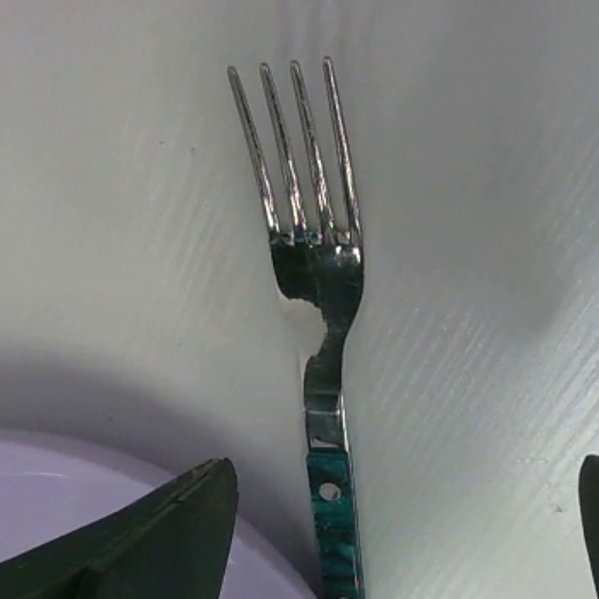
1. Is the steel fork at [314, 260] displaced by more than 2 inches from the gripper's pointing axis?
no
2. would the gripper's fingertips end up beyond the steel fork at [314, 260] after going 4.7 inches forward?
yes
